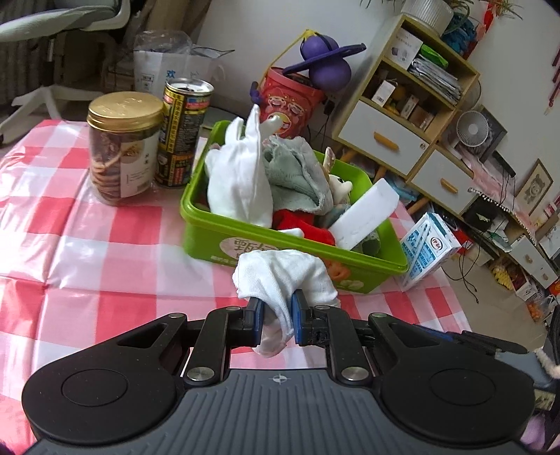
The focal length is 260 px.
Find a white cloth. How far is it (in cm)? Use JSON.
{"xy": [240, 193], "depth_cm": 22.0}
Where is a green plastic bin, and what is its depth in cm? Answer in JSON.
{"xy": [218, 239], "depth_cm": 23.2}
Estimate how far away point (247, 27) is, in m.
0.930
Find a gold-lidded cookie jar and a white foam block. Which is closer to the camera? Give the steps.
Gold-lidded cookie jar: pixel (125, 122), depth ≈ 19.4 cm
White foam block: pixel (374, 207), depth ≈ 24.5 cm
Comparison: 19.4 < 24.5
Answer: gold-lidded cookie jar
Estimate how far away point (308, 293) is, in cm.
15.1
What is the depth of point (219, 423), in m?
0.043
